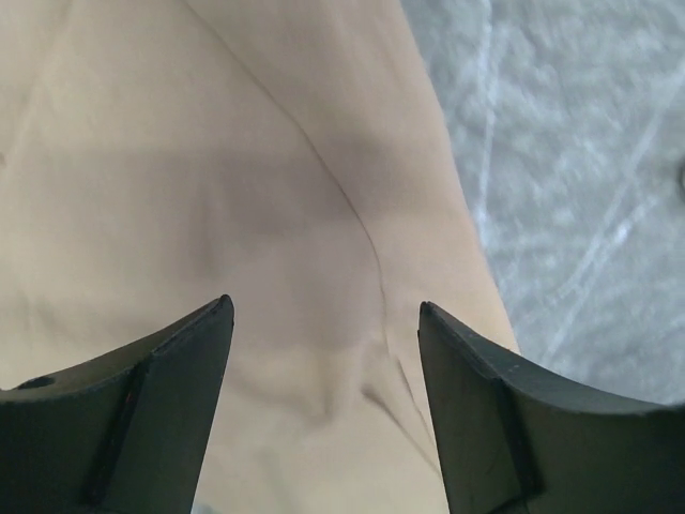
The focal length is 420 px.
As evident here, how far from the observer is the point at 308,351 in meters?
0.235

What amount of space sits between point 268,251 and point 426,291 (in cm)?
10.6

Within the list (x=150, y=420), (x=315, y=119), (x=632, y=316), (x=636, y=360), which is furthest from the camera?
(x=636, y=360)

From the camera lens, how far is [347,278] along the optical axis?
22.6cm

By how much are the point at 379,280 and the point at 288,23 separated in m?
0.134

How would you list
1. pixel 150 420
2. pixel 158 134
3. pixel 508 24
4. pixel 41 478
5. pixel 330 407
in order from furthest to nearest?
pixel 330 407 → pixel 508 24 → pixel 158 134 → pixel 150 420 → pixel 41 478

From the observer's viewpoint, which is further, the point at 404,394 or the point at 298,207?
the point at 404,394

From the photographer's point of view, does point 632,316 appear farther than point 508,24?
Yes

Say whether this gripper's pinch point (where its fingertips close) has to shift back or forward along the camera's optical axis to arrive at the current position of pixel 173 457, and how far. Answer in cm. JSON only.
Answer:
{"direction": "back", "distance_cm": 4.9}

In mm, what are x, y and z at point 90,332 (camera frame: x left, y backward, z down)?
(108, -179, 31)

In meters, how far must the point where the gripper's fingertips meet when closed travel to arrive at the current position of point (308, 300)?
0.073

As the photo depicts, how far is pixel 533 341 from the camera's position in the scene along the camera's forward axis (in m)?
0.328

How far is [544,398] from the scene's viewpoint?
2.61 inches

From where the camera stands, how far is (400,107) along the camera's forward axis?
0.658 ft

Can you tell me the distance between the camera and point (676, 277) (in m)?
0.393

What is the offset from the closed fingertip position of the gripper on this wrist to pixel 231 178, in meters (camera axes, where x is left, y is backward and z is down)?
(0.041, -0.030, -0.052)

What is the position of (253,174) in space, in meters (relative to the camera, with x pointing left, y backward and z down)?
(0.038, -0.182, -0.037)

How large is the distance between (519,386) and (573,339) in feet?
1.079

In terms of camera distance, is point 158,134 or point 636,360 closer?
point 158,134

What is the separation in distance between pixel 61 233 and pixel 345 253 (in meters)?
0.125

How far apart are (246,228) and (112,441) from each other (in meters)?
0.126

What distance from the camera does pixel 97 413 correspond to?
0.227 ft

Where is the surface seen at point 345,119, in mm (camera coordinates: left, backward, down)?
(-2, -191, -64)

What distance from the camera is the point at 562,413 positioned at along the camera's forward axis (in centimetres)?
5.3

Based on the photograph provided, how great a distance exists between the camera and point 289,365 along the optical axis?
0.762 ft

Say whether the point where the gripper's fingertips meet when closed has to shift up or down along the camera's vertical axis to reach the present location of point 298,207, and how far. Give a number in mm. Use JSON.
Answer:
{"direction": "up", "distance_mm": 42}

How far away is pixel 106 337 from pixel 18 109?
95mm
